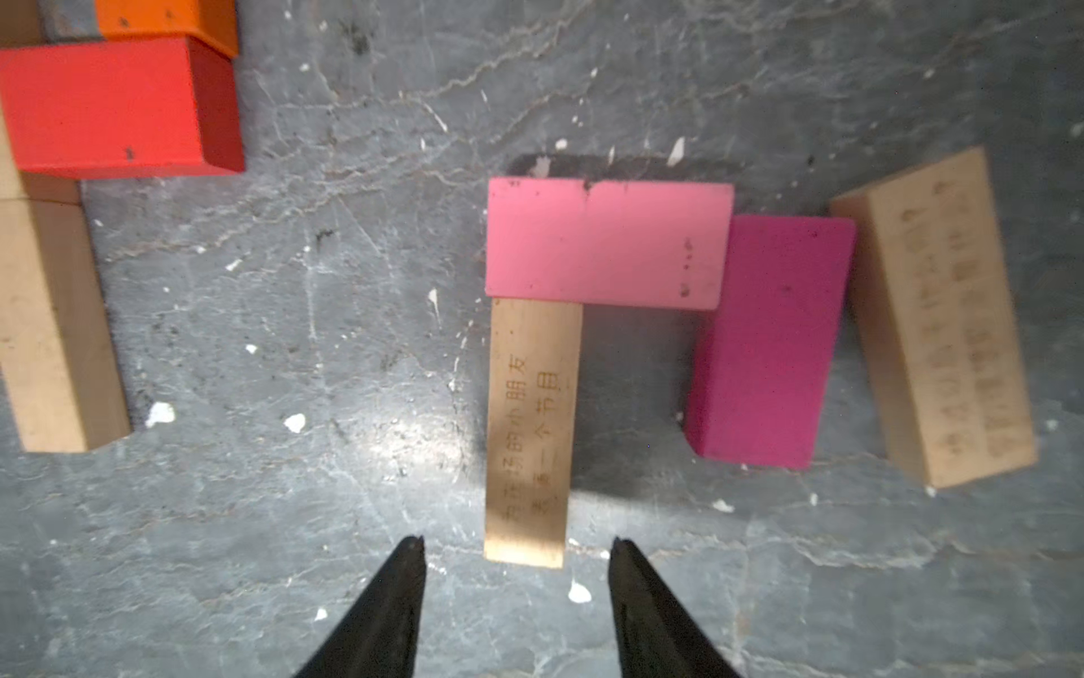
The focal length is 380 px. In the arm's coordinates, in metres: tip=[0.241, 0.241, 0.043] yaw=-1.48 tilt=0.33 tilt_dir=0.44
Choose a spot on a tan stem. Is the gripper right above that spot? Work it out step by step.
Tan stem: pixel (527, 435)
Spot straight below the gripper: (531, 514)
Offset right in the picture ≈ -0.002 m
Offset up in the picture ≈ 0.023 m
Picture right, in the arm's axes = (cos(yaw), sin(yaw)) = (cos(-1.48), sin(-1.48)) = (0.091, -0.996)
Picture up, in the arm's axes = (-sin(yaw), cos(yaw)) = (0.996, 0.091)
Move = offset right · picture right + offset up · picture up = -0.002 · (0.091, -0.996) + 0.023 · (0.996, 0.091) = (0.023, 0.004) m
Goal = tip + move = (0.241, 0.241) + (0.023, 0.004) = (0.264, 0.245) m
Distance to move = √(0.023² + 0.004²) = 0.023 m
Lined up (within 0.02 m)? 0.023 ≥ 0.02, so no
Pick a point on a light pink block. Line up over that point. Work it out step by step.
Light pink block: pixel (607, 244)
Spot straight below the gripper: (531, 514)
Offset right in the picture ≈ 0.019 m
Offset up in the picture ≈ 0.073 m
Picture right, in the arm's axes = (cos(yaw), sin(yaw)) = (cos(-1.48), sin(-1.48)) = (0.091, -0.996)
Picture up, in the arm's axes = (-sin(yaw), cos(yaw)) = (0.996, 0.091)
Move = offset right · picture right + offset up · picture up = 0.019 · (0.091, -0.996) + 0.073 · (0.996, 0.091) = (0.074, -0.012) m
Goal = tip + move = (0.241, 0.241) + (0.074, -0.012) = (0.315, 0.229) m
Distance to move = √(0.074² + (-0.012)²) = 0.075 m
Lined up before the move (within 0.02 m)? 0.075 ≥ 0.02, so no
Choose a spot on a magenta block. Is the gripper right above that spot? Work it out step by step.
Magenta block: pixel (768, 340)
Spot straight below the gripper: (531, 514)
Offset right in the picture ≈ 0.060 m
Offset up in the picture ≈ 0.051 m
Picture right, in the arm's axes = (cos(yaw), sin(yaw)) = (cos(-1.48), sin(-1.48)) = (0.091, -0.996)
Picture up, in the arm's axes = (-sin(yaw), cos(yaw)) = (0.996, 0.091)
Move = offset right · picture right + offset up · picture up = 0.060 · (0.091, -0.996) + 0.051 · (0.996, 0.091) = (0.056, -0.055) m
Goal = tip + move = (0.241, 0.241) + (0.056, -0.055) = (0.297, 0.186) m
Distance to move = √(0.056² + (-0.055)²) = 0.078 m
Lined up (within 0.02 m)? 0.078 ≥ 0.02, so no
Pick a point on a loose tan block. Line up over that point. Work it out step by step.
Loose tan block: pixel (939, 317)
Spot straight below the gripper: (531, 514)
Offset right in the picture ≈ 0.099 m
Offset up in the picture ≈ 0.057 m
Picture right, in the arm's axes = (cos(yaw), sin(yaw)) = (cos(-1.48), sin(-1.48)) = (0.091, -0.996)
Picture up, in the arm's axes = (-sin(yaw), cos(yaw)) = (0.996, 0.091)
Move = offset right · picture right + offset up · picture up = 0.099 · (0.091, -0.996) + 0.057 · (0.996, 0.091) = (0.066, -0.093) m
Goal = tip + move = (0.241, 0.241) + (0.066, -0.093) = (0.307, 0.148) m
Distance to move = √(0.066² + (-0.093)²) = 0.114 m
Lined up before the move (within 0.02 m)? 0.114 ≥ 0.02, so no
